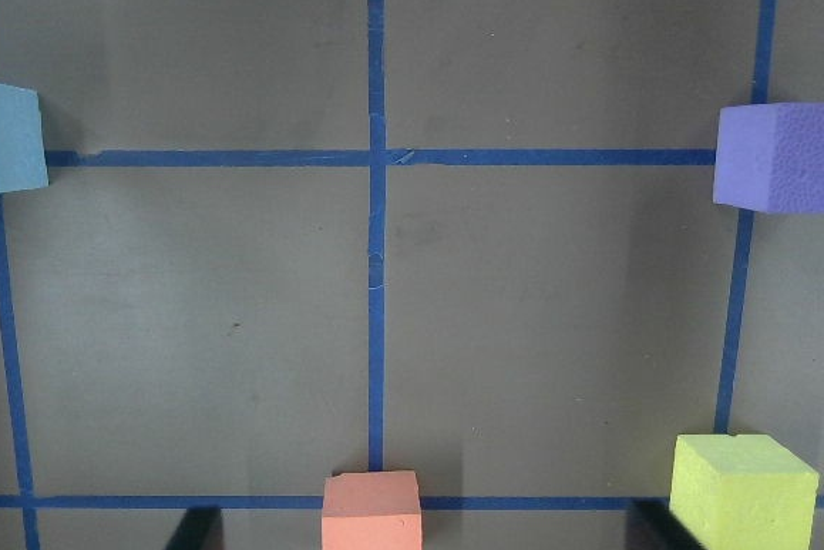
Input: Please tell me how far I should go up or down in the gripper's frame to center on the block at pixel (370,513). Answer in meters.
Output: down by 0.108 m
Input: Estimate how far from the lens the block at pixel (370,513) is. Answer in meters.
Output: 0.404 m
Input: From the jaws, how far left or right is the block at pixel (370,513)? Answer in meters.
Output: left by 0.014 m
